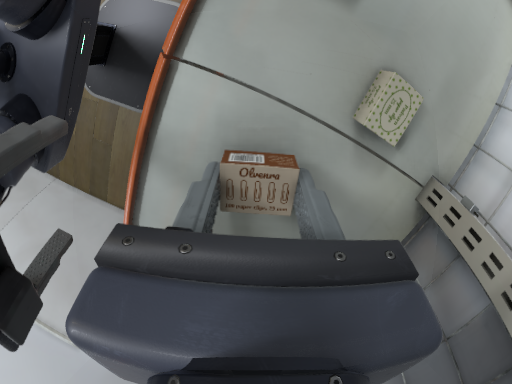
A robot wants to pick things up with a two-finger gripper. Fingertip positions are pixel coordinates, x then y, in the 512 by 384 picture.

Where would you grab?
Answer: [[353, 132], [412, 82]]

